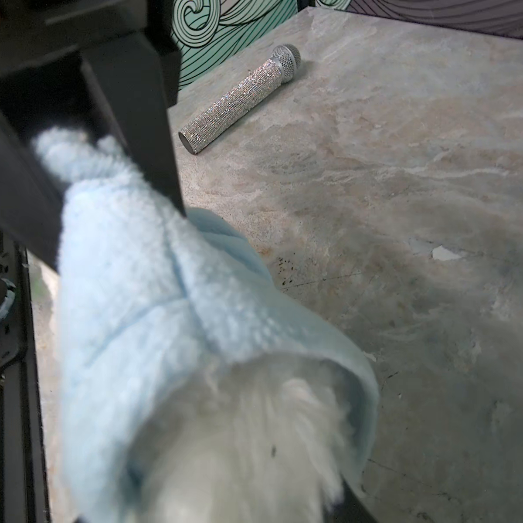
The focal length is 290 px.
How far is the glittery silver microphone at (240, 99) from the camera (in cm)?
43.9
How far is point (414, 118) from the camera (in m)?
0.361
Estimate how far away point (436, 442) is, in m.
0.195
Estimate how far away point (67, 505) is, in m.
0.245
